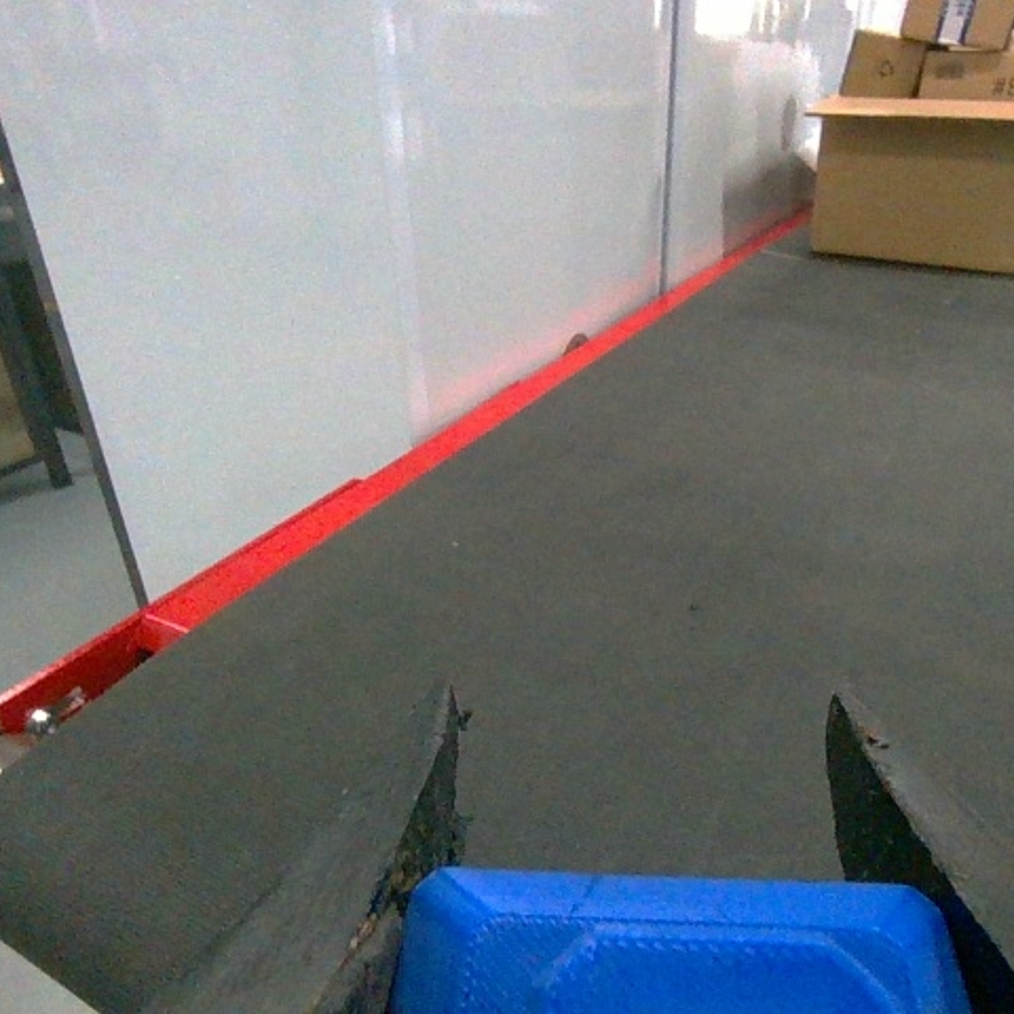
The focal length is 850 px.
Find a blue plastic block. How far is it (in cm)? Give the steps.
Location: (497, 939)
Opposite edges: (404, 941), (947, 941)
Size in the image = 947 - 404 = 543 px
Real size: about 4.3 cm
Depth = focal length * real size / size in the image = 850 * 4.3 / 543 = 6.7 cm
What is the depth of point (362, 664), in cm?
51.8
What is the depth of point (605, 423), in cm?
83.8
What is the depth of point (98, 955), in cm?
37.1
